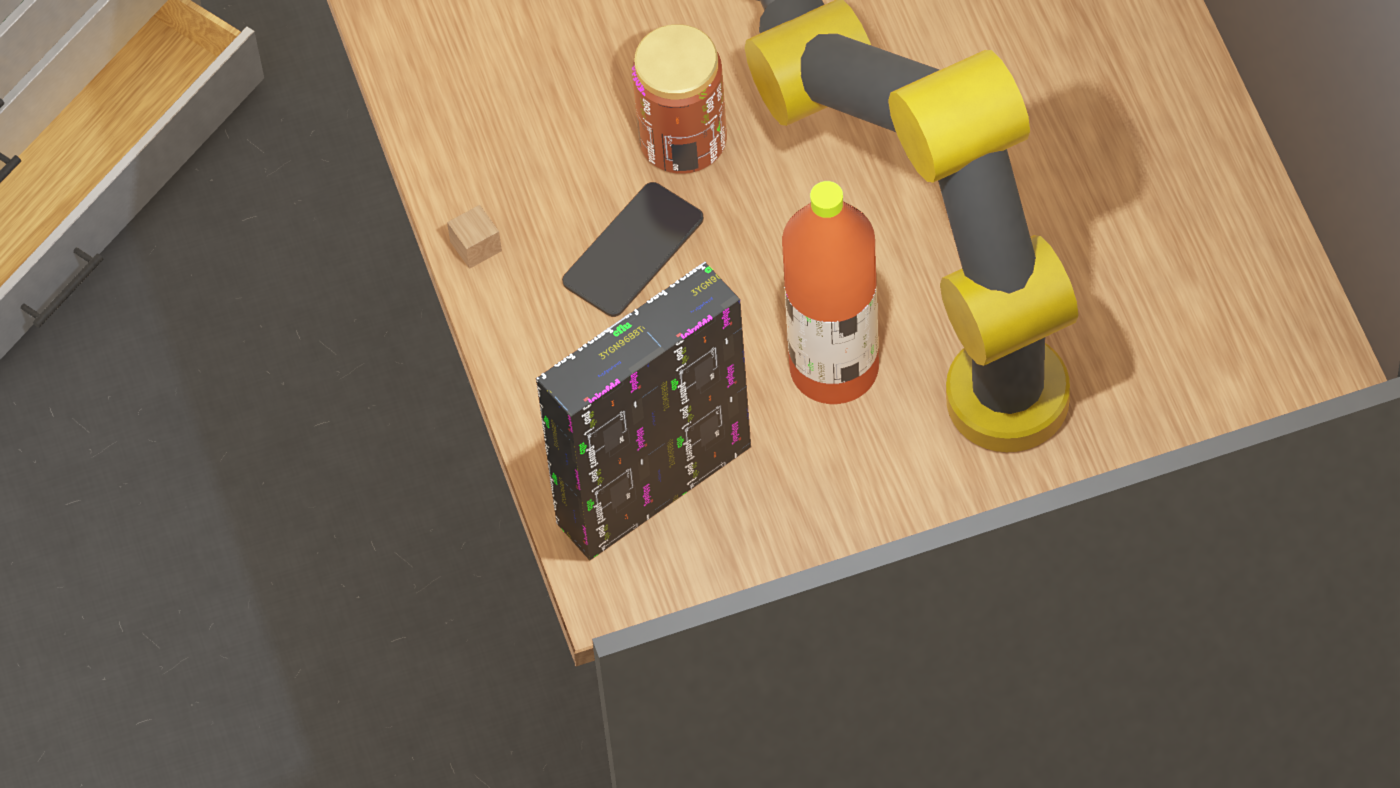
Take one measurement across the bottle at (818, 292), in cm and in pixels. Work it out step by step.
Actual size ≈ 8.6 cm
Edges: (785, 294), (876, 291)
Apparent size = √((876 - 785)² + (294 - 291)²) = 91 px
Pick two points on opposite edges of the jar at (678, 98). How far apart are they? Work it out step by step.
Actual size ≈ 8.8 cm
Edges: (635, 103), (723, 94)
Apparent size = √((723 - 635)² + (103 - 94)²) = 88 px
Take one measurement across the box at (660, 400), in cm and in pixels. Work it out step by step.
Actual size ≈ 22.5 cm
Edges: (550, 478), (743, 342)
Apparent size = √((743 - 550)² + (478 - 342)²) = 236 px
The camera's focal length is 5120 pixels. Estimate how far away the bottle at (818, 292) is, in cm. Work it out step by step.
Distance from the camera = focal length · actual size / apparent size = 5120 · 8.6 / 91 = 483.9 cm
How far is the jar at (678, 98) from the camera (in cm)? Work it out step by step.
Distance from the camera = focal length · actual size / apparent size = 5120 · 8.8 / 88 = 512.0 cm
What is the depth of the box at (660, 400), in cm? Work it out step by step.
Distance from the camera = focal length · actual size / apparent size = 5120 · 22.5 / 236 = 488.1 cm
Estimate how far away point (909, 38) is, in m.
5.222
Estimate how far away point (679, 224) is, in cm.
511.1
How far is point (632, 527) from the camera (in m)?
4.940
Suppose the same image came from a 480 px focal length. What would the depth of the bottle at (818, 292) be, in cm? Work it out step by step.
Distance from the camera = focal length · actual size / apparent size = 480 · 8.6 / 91 = 45.4 cm
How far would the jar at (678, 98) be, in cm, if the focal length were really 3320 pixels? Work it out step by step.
Distance from the camera = focal length · actual size / apparent size = 3320 · 8.8 / 88 = 332.0 cm
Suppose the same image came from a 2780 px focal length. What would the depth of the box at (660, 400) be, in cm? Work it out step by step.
Distance from the camera = focal length · actual size / apparent size = 2780 · 22.5 / 236 = 265.0 cm
